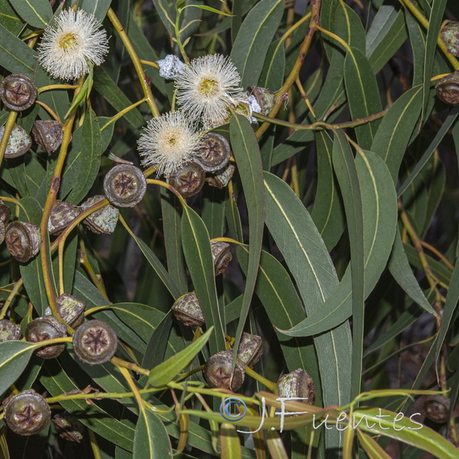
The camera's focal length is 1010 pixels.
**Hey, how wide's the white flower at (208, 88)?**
3.7cm, roughly.

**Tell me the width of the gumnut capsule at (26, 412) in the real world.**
Something like 2.1cm.

